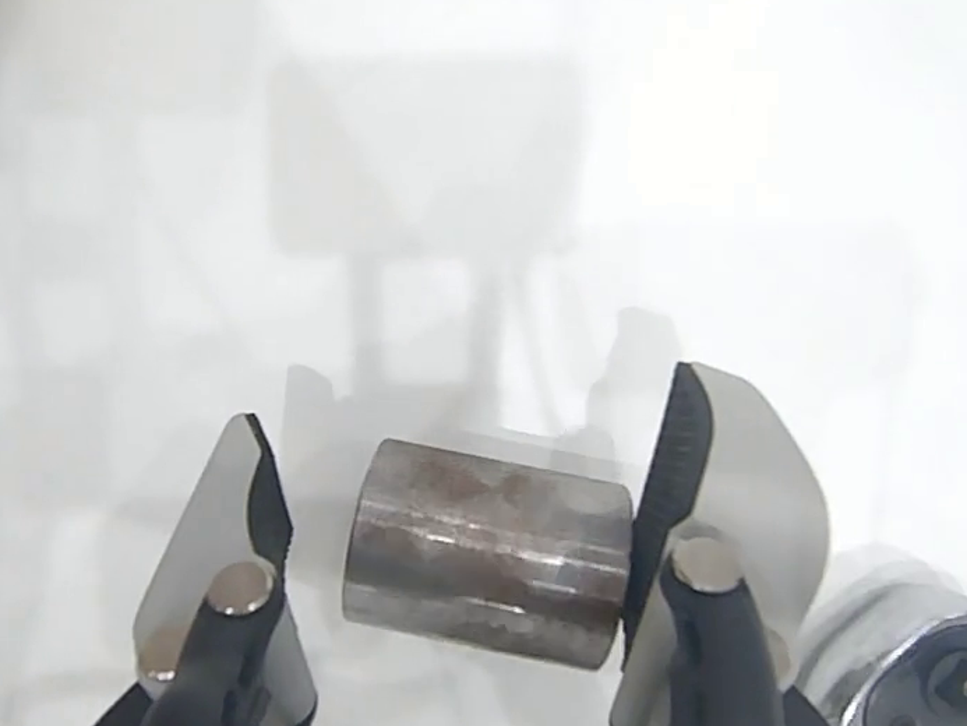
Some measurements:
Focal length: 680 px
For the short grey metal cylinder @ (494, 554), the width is 3.0 centimetres.
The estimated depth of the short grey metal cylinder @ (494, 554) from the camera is 10.9 centimetres.
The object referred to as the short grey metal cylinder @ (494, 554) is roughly 4.5 centimetres long.
